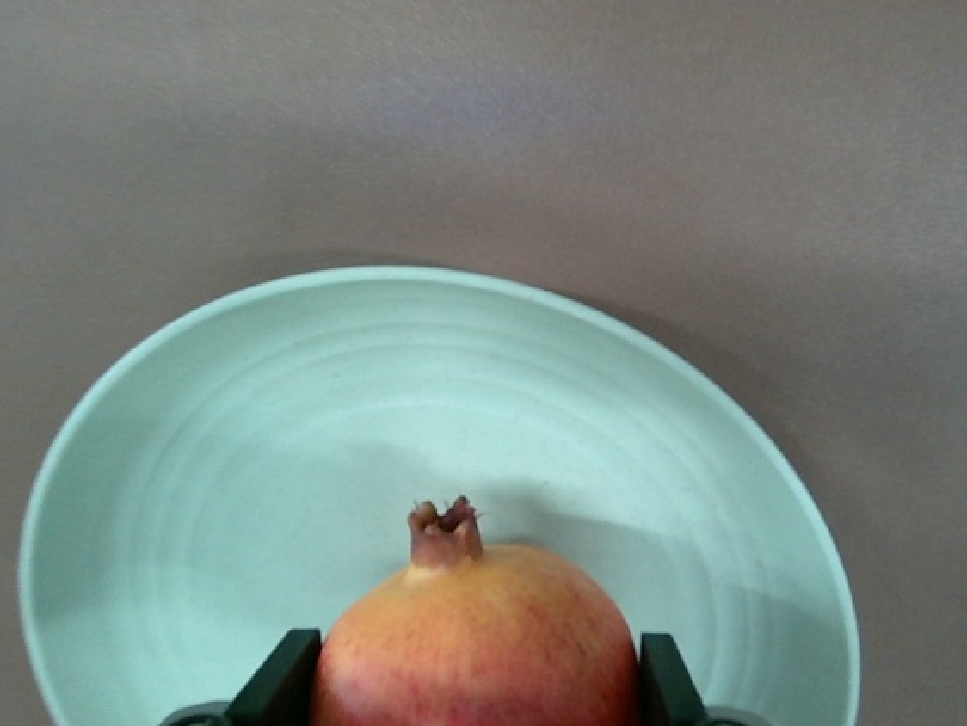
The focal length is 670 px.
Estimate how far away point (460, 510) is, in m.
0.150
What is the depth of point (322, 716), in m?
0.132
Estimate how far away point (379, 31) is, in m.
0.155
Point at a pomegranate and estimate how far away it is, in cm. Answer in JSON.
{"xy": [477, 697], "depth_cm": 12.4}
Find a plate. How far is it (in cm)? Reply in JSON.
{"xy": [224, 491], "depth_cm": 18.6}
